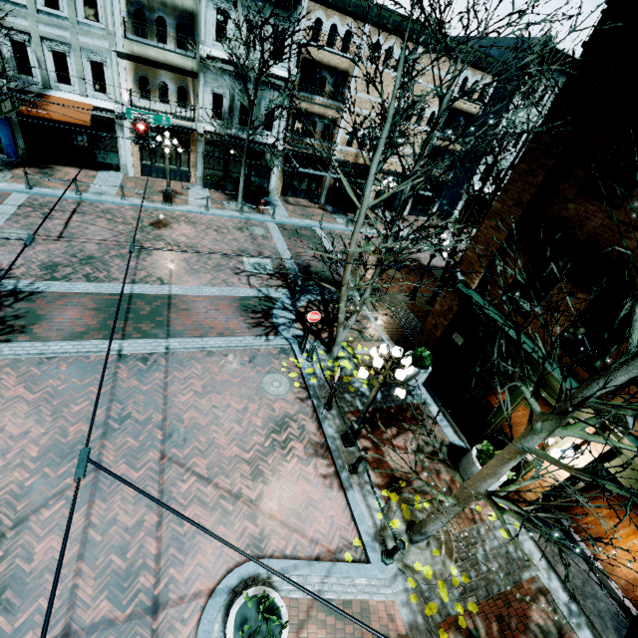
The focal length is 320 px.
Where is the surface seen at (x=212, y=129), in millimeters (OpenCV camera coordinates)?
(-6609, -11823, 19859)

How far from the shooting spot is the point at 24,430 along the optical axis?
7.37 metres

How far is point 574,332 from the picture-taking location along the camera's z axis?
8.80 metres

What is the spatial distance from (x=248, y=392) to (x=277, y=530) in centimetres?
384

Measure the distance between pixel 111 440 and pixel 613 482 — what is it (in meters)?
9.23

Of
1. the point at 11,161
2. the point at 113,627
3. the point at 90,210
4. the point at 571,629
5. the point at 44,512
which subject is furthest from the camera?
the point at 11,161

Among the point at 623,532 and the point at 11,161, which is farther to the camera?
the point at 11,161

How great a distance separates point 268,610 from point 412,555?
11.2 ft

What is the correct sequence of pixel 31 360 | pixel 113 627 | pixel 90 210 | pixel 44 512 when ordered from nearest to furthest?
pixel 113 627
pixel 44 512
pixel 31 360
pixel 90 210

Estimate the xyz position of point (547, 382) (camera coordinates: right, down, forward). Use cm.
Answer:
(562, 155, 784)

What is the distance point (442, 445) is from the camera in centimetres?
986

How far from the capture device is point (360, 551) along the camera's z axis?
281 inches

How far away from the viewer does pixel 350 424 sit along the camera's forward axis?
9586 mm

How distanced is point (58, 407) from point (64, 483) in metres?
2.10

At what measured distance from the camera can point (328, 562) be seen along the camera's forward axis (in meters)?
6.70

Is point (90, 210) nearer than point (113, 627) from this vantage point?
No

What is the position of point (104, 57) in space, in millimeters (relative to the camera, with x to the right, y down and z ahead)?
(-11259, -13715, 16719)

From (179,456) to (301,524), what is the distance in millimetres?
3322

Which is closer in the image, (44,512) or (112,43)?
(44,512)

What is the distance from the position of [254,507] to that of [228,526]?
65 centimetres

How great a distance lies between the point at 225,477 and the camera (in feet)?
25.2

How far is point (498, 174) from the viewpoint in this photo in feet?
43.9

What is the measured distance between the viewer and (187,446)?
8016mm
